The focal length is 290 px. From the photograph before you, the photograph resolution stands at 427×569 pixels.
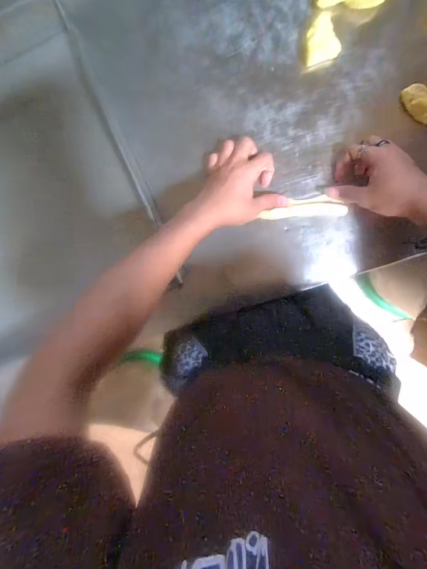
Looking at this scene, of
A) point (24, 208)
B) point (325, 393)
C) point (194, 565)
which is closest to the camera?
point (194, 565)

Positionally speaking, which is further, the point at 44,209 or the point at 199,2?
the point at 44,209

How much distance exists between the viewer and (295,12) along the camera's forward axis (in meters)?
0.34

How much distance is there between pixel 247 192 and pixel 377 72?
24.3 centimetres

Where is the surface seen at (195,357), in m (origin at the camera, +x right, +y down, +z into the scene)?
(-0.022, 0.084, 0.389)

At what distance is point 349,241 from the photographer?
412 millimetres

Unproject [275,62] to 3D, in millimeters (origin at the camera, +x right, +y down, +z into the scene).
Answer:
(86, -308, 362)

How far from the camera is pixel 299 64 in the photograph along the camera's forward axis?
0.36 m

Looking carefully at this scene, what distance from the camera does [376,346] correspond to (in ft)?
1.28

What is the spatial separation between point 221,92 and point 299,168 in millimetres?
155

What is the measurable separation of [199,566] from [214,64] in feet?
1.61

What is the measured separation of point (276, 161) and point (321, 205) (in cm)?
8.8

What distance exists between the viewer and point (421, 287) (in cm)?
61.5

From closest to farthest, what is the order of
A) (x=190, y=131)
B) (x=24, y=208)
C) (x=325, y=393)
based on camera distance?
(x=325, y=393) < (x=190, y=131) < (x=24, y=208)

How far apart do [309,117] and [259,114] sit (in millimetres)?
69

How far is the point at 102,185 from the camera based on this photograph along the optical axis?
0.49 m

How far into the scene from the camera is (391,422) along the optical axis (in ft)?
0.99

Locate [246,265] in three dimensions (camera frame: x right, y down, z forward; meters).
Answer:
(0.047, -0.034, 0.423)

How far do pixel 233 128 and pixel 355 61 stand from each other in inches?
7.28

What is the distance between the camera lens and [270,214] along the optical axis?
39.5 cm

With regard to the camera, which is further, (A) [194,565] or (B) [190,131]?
(B) [190,131]

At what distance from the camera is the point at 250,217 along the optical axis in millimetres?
383

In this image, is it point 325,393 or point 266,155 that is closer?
point 325,393
